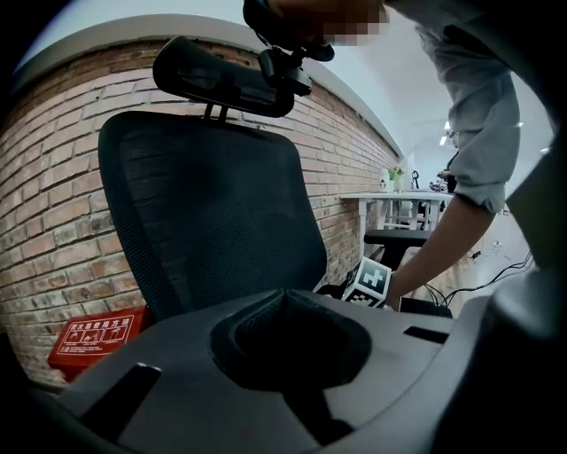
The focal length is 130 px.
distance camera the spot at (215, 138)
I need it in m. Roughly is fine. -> 0.28 m
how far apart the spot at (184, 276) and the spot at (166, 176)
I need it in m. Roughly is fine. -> 0.18 m
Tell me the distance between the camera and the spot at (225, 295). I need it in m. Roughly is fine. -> 0.22 m
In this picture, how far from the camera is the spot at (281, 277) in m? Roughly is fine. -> 0.31 m
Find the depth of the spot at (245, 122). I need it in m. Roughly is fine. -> 0.42 m
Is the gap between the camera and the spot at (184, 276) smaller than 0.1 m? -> no
